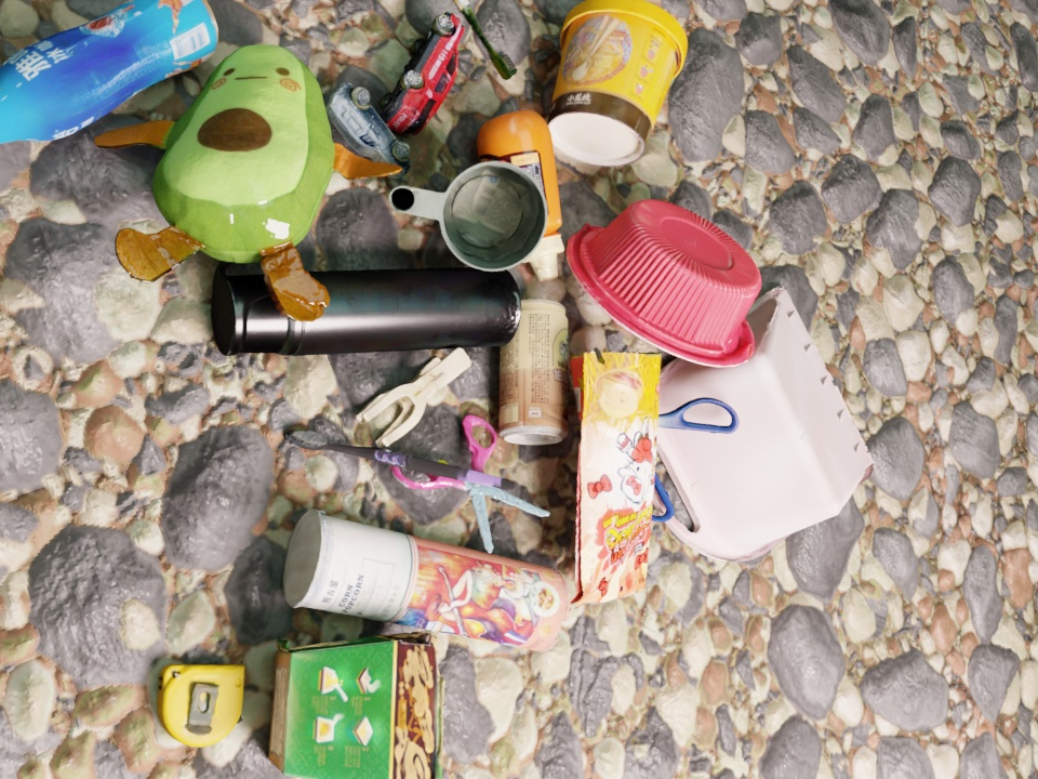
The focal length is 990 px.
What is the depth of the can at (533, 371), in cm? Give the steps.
Endpoints: (535, 299), (531, 446)
Actual size ≈ 12.6 cm
Apparent size = √((535 − 531)² + (446 − 299)²) = 147 px
Distance from the camera = focal length × actual size / apparent size = 990 × 12.6 / 147 = 84.9 cm
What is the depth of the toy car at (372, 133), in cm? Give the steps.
Endpoints: (339, 85), (401, 172)
Actual size ≈ 8.9 cm
Apparent size = √((401 − 339)² + (172 − 85)²) = 107 px
Distance from the camera = focal length × actual size / apparent size = 990 × 8.9 / 107 = 82.3 cm
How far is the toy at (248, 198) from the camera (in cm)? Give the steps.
Endpoints: (96, 137), (399, 171)
Actual size ≈ 22.6 cm
Apparent size = √((399 − 96)² + (171 − 137)²) = 305 px
Distance from the camera = focal length × actual size / apparent size = 990 × 22.6 / 305 = 73.4 cm
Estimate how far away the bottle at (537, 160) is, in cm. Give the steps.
Endpoints: (506, 113), (551, 280)
Actual size ≈ 15.4 cm
Apparent size = √((551 − 506)² + (280 − 113)²) = 173 px
Distance from the camera = focal length × actual size / apparent size = 990 × 15.4 / 173 = 88.1 cm
